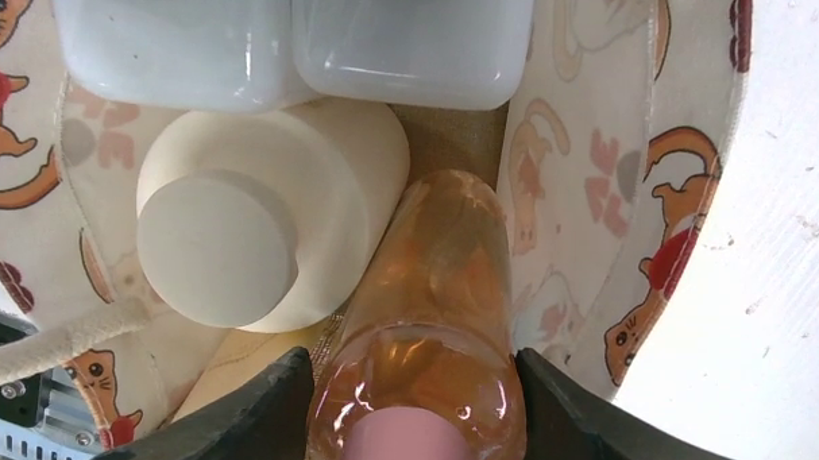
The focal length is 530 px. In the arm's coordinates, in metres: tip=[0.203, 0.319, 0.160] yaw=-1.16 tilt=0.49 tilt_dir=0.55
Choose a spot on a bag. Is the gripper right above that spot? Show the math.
Bag: pixel (615, 132)
Where the gripper would land: (413, 359)
Error right in the picture ≈ 0.055 m
Error up in the picture ≈ 0.060 m
Picture right, in the arm's axes = (cos(yaw), sin(yaw)) = (cos(-1.16), sin(-1.16)) = (0.399, -0.917)
Picture up, in the arm's axes = (-sin(yaw), cos(yaw)) = (0.917, 0.399)
Move = error right × picture right + error up × picture up = 0.055 × (0.399, -0.917) + 0.060 × (0.917, 0.399) = (0.077, -0.026) m
Goal = tip + move = (0.203, 0.319) + (0.077, -0.026) = (0.280, 0.293) m
Distance to move = √(0.077² + (-0.026)²) = 0.081 m
Lined up (within 0.02 m)? 0.081 ≥ 0.02, so no
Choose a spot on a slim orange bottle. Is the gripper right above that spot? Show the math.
Slim orange bottle: pixel (418, 412)
Where the gripper would land: (413, 359)
Error right in the picture ≈ 0.004 m
Error up in the picture ≈ 0.010 m (measured in the arm's xy plane; from this camera angle, the point appears below the landing spot)
Picture right, in the arm's axes = (cos(yaw), sin(yaw)) = (cos(-1.16), sin(-1.16)) = (0.399, -0.917)
Picture up, in the arm's axes = (-sin(yaw), cos(yaw)) = (0.917, 0.399)
Move = error right × picture right + error up × picture up = 0.004 × (0.399, -0.917) + 0.010 × (0.917, 0.399) = (0.011, 0.000) m
Goal = tip + move = (0.203, 0.319) + (0.011, 0.000) = (0.214, 0.319) m
Distance to move = √(0.011² + 0.000²) = 0.011 m
Lined up (within 0.02 m)? 0.011 < 0.02, so yes
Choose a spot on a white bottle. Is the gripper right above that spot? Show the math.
White bottle: pixel (448, 45)
Where the gripper would land: (413, 359)
Error right in the picture ≈ 0.008 m
Error up in the picture ≈ 0.079 m
Picture right, in the arm's axes = (cos(yaw), sin(yaw)) = (cos(-1.16), sin(-1.16)) = (0.399, -0.917)
Picture up, in the arm's axes = (-sin(yaw), cos(yaw)) = (0.917, 0.399)
Move = error right × picture right + error up × picture up = 0.008 × (0.399, -0.917) + 0.079 × (0.917, 0.399) = (0.076, 0.024) m
Goal = tip + move = (0.203, 0.319) + (0.076, 0.024) = (0.279, 0.343) m
Distance to move = √(0.076² + 0.024²) = 0.080 m
Lined up (within 0.02 m)? 0.080 ≥ 0.02, so no
